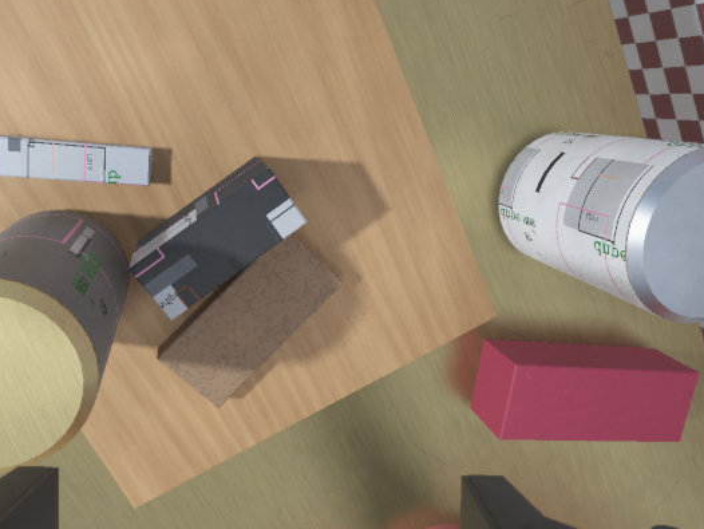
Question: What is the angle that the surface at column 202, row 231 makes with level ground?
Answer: 0°.

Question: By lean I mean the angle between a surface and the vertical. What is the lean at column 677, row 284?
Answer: 90°.

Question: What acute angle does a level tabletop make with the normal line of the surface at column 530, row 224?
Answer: 0°.

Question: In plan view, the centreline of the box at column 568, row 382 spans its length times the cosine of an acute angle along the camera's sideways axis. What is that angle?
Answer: 9°.

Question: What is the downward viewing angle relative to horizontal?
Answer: 68°.

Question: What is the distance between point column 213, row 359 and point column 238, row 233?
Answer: 0.09 m.

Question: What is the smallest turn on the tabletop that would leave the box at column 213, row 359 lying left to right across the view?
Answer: 43°.

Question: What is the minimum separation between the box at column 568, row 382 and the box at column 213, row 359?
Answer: 0.10 m.

